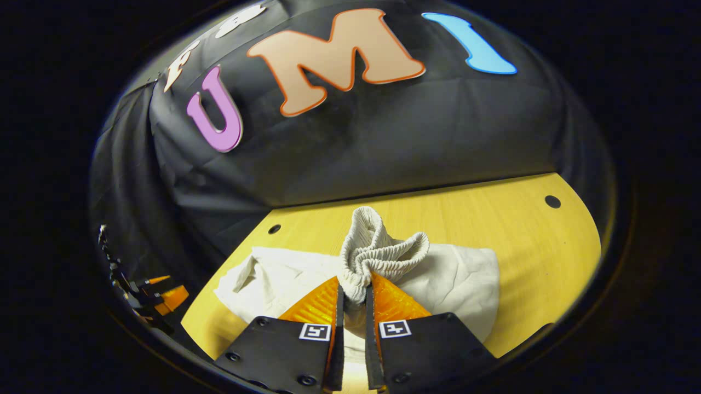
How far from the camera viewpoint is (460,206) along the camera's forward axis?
1.147ft

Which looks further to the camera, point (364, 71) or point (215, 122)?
point (215, 122)

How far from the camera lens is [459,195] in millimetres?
390

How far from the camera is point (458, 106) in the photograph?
28.5cm

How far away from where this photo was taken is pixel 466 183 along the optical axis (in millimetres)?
435

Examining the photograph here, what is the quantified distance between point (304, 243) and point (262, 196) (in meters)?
0.415

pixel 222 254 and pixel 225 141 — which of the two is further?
pixel 222 254

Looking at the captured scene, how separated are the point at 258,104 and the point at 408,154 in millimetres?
444

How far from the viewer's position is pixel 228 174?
0.614 m

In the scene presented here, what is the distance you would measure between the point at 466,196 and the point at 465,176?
0.086m

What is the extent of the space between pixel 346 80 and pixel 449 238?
16.88 inches

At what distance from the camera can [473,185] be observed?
15.91 inches

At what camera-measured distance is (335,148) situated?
440 mm

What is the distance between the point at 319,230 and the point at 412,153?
1.083ft

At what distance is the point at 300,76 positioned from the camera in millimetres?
304

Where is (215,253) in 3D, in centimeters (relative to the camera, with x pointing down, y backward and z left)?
(42.3, -91.6, 97.2)

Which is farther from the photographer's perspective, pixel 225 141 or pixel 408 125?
pixel 225 141

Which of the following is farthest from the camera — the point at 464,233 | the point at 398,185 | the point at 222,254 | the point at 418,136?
the point at 222,254

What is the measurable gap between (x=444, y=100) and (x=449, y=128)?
0.256 feet

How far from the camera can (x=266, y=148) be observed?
1.585 ft

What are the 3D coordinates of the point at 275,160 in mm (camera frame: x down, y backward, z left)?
(-152, -513, 245)

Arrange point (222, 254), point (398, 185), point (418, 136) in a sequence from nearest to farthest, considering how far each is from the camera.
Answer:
point (418, 136), point (398, 185), point (222, 254)

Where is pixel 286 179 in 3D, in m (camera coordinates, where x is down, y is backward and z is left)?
(-0.085, -0.567, 0.225)
